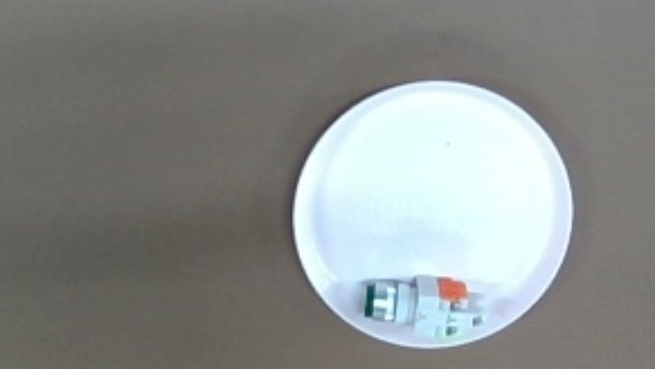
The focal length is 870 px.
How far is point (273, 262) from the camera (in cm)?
60.5
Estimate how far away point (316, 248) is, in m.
0.593
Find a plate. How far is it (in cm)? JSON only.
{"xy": [435, 181], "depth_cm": 58.4}
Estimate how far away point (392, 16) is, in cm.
54.7
